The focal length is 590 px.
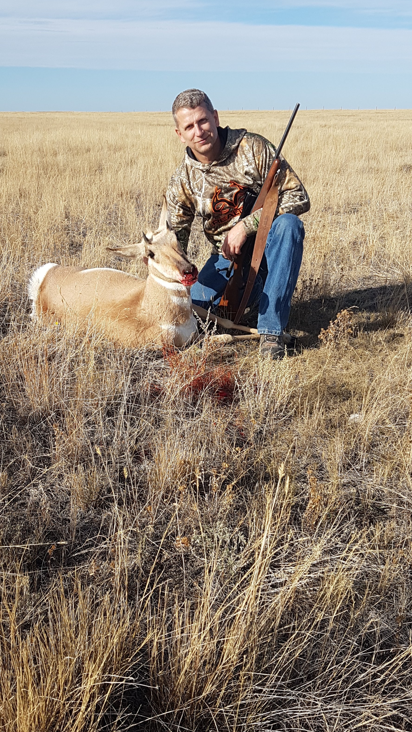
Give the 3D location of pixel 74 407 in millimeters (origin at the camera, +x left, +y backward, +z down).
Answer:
(834, -3690, 264)

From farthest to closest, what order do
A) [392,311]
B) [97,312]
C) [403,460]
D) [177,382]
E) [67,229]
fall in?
[67,229]
[392,311]
[97,312]
[177,382]
[403,460]

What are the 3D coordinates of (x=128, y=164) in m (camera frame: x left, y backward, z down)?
(1.83, -13.84, -4.75)

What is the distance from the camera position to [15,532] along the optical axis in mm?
2654

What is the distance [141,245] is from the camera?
171 inches

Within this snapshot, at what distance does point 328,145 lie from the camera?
1695 cm

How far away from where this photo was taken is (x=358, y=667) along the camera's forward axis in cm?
207

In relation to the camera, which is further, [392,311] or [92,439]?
[392,311]

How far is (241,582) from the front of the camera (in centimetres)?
239

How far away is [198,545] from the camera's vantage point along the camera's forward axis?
2.60m

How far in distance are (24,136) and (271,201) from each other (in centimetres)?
1841

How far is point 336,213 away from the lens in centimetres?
962

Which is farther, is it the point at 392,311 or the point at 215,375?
the point at 392,311

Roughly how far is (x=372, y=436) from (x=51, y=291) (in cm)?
289

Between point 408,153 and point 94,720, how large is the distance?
17.3 metres

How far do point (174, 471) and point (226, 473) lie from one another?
275 millimetres

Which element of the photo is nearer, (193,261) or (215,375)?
(215,375)

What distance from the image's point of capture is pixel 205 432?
134 inches

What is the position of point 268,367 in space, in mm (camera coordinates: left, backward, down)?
(-436, -4120, 8)

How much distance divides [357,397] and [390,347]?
3.66 ft

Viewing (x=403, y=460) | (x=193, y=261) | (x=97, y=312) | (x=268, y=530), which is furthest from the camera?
(x=193, y=261)

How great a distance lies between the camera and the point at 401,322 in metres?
5.46

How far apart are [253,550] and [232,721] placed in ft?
2.42
